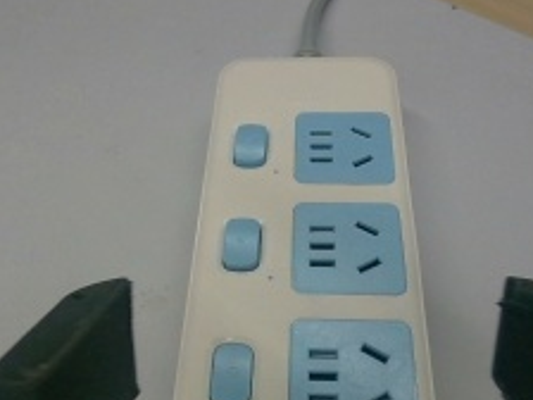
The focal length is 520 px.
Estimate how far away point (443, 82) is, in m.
0.242
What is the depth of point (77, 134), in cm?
23.3
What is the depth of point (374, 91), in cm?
19.5
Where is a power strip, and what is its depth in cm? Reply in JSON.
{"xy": [308, 279], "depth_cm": 15.5}
